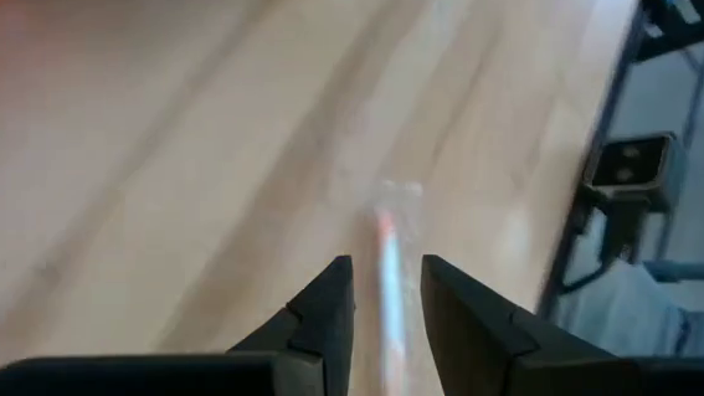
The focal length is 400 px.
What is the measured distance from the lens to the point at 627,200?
0.830ft

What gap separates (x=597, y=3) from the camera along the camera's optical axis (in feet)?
1.042

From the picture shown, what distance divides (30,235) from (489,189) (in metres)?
0.221

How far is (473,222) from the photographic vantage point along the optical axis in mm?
232

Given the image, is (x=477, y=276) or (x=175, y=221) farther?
(x=477, y=276)

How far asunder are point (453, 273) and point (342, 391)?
0.036 meters

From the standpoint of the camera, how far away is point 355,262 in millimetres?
193

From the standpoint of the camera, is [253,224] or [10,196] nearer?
[10,196]

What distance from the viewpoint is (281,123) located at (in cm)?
18.2

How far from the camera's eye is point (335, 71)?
0.198 m

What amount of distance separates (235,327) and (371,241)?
74 millimetres

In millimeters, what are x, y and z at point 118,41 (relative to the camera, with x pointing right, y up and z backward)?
(-90, 60, -153)

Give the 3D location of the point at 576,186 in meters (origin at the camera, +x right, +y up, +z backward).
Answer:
(0.157, 0.008, -0.282)

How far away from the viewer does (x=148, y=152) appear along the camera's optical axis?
0.155 metres

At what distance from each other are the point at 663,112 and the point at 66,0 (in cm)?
264.8

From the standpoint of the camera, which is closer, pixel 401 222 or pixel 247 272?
pixel 247 272

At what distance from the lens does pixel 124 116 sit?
0.152m

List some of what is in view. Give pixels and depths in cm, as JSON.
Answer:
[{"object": "toothbrush", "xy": [384, 247], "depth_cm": 19.5}]
